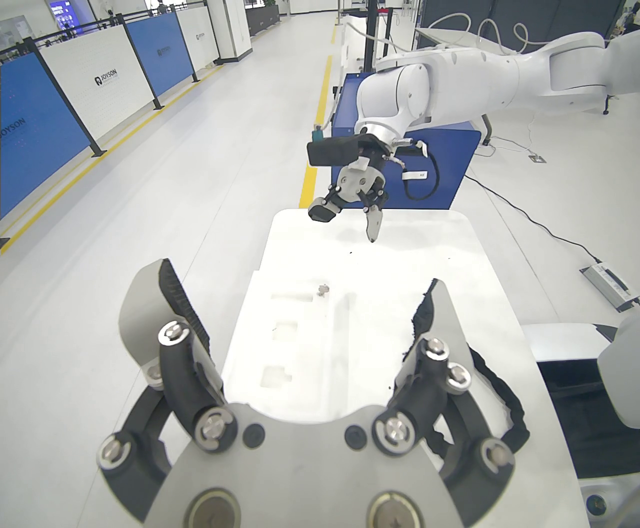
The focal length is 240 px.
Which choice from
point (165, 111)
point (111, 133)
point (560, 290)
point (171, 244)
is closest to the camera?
point (560, 290)

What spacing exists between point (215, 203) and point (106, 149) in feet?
6.817

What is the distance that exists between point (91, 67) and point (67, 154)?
1056 mm

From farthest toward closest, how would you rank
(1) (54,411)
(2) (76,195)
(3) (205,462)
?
1. (2) (76,195)
2. (1) (54,411)
3. (3) (205,462)

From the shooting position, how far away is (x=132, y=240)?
5.498ft

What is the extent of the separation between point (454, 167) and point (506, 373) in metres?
0.564

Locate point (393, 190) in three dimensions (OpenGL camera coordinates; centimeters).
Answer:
(28.4, 25.5, -77.2)

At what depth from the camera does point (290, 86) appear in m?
3.553

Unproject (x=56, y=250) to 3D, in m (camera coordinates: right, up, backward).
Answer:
(-1.879, 0.135, -1.678)

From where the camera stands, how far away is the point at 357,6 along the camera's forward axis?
7.042 ft

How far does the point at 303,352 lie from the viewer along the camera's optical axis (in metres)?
0.455

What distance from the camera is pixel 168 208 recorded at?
1.871m

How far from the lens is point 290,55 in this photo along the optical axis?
4864 mm

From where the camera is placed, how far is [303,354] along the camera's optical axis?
1.485 ft

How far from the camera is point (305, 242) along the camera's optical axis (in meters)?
0.691

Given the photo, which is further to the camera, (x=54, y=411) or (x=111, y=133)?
(x=111, y=133)

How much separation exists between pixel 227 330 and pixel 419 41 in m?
3.979

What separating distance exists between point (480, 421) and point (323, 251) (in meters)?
0.603

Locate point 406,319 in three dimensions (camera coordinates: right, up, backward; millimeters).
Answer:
(218, -110, -517)

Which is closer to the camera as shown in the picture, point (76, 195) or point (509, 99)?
point (509, 99)

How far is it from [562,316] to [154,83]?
5160mm

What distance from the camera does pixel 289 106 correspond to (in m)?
3.033
